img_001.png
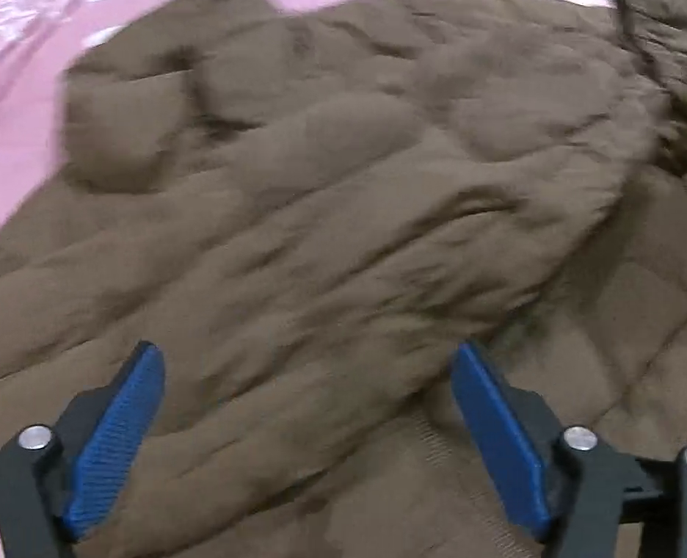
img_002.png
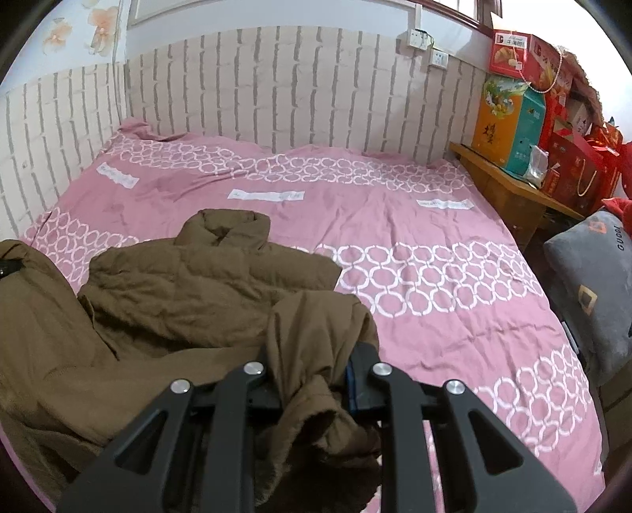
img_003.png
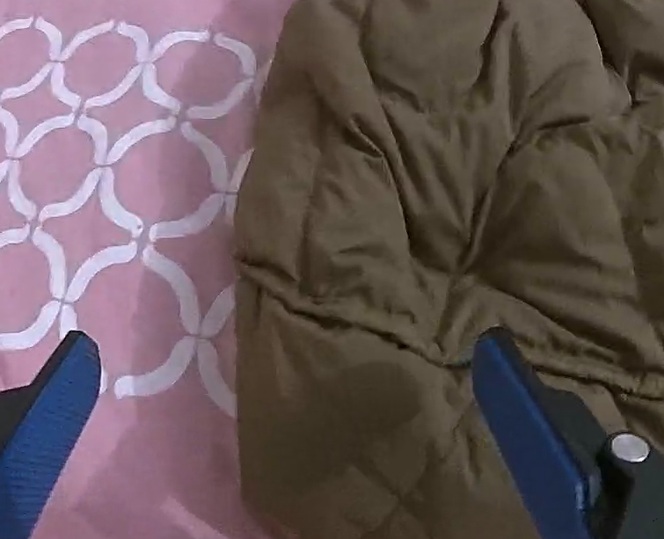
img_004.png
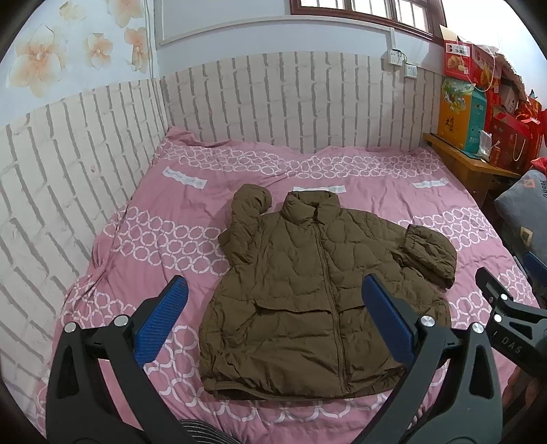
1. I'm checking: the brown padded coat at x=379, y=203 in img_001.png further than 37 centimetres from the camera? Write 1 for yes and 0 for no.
0
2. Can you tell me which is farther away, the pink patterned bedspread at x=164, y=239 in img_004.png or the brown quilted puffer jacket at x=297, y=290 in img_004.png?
The pink patterned bedspread is the farther one.
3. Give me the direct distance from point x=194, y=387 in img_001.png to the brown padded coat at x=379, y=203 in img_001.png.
The distance is about 13.0 centimetres.
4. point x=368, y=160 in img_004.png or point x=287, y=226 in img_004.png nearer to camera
Point x=287, y=226 in img_004.png is closest.
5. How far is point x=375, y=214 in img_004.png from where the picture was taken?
That's 74.1 centimetres.
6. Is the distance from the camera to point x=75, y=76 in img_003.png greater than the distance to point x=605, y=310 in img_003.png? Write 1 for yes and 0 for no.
1
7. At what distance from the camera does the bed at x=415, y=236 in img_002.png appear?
Close to 55.1 centimetres.
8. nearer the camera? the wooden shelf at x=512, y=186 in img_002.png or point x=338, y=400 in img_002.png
Point x=338, y=400 in img_002.png is in front.
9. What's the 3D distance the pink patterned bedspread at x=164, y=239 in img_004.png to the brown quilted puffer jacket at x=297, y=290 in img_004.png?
It's about 57.5 centimetres.
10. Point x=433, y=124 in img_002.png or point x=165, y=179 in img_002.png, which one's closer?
Point x=165, y=179 in img_002.png is the nearer one.
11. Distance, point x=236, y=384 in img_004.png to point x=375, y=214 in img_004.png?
Looks like 71.7 centimetres.
